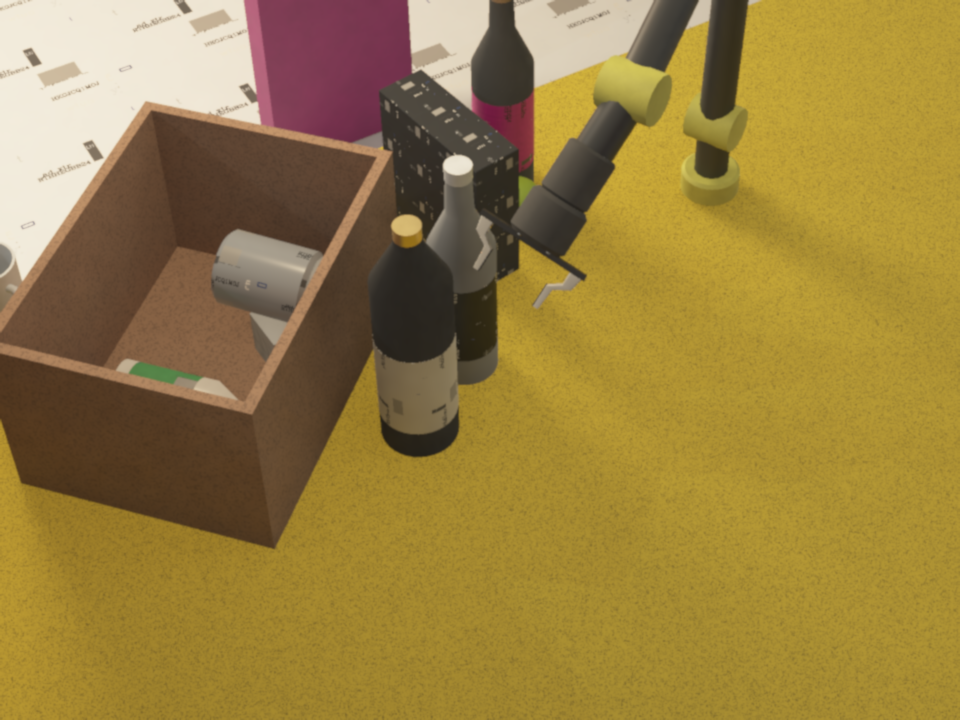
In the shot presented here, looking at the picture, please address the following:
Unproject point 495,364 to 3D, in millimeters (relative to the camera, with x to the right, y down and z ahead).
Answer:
(18, 5, 2149)

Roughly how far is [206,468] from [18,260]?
184.7 cm

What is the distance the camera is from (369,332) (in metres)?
2.151

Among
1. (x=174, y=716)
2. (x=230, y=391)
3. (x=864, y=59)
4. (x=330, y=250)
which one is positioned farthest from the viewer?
(x=864, y=59)

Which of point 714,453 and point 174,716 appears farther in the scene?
point 714,453

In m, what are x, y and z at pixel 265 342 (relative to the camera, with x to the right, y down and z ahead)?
(-0.243, -0.020, 2.131)

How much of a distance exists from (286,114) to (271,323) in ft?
5.379

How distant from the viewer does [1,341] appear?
1.914m

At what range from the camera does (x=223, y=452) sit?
1890mm

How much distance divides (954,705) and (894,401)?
39.5 centimetres

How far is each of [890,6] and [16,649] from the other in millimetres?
1467

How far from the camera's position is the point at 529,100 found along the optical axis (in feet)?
7.386

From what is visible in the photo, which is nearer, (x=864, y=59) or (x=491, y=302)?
(x=491, y=302)

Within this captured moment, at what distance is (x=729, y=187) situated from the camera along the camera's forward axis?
2.312 m

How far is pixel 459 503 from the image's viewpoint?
6.650ft

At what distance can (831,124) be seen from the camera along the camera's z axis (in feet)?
7.972

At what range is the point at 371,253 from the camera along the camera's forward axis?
2090 millimetres
